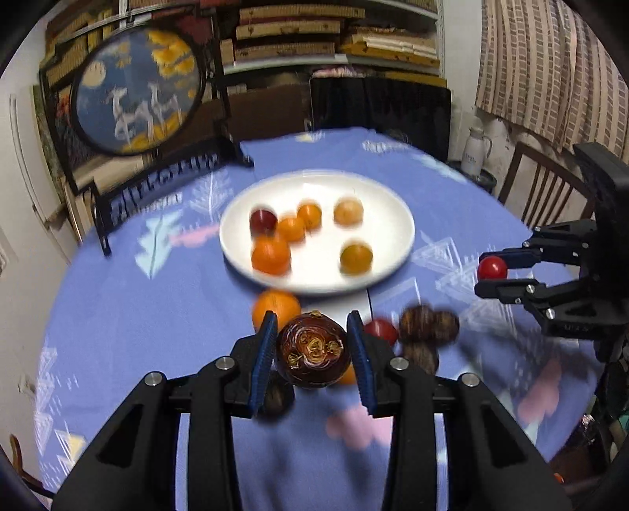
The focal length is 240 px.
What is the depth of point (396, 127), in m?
1.206
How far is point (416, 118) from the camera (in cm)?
118.9
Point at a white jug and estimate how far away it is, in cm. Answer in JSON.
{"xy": [475, 151], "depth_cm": 108.3}
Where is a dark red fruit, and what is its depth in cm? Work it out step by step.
Location: (262, 220)
Endpoints: (249, 224), (277, 219)
Apparent size = √((277 - 249)² + (224 - 219)²) = 28 px
Physical size ≈ 3.6 cm
Depth = focal length · physical size / apparent size = 240 · 3.6 / 28 = 30.9 cm
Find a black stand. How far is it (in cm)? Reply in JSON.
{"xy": [136, 94], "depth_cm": 29.5}
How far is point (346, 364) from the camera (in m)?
0.111
